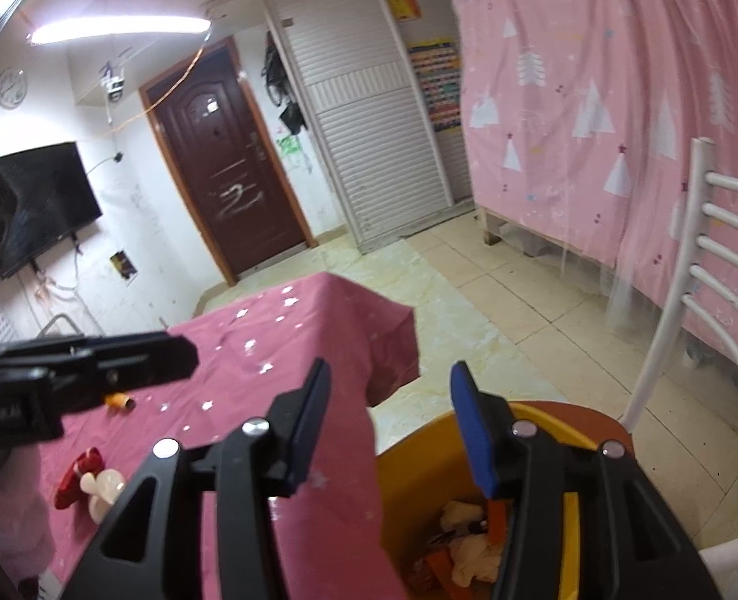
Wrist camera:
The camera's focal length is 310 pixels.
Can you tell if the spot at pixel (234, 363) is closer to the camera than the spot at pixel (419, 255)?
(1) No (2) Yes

2

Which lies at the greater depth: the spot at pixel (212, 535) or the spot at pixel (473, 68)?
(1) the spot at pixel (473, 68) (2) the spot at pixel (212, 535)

1

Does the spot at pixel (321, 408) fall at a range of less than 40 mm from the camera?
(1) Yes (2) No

2

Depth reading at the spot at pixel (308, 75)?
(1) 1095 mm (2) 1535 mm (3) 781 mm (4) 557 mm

2

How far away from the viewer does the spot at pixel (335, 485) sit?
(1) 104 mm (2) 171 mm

2

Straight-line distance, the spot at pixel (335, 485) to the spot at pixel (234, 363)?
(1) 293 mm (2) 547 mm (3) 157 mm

3

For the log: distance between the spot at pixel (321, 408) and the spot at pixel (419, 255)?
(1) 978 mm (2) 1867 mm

2

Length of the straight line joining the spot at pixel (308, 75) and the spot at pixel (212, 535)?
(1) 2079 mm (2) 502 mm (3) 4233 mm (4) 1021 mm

1

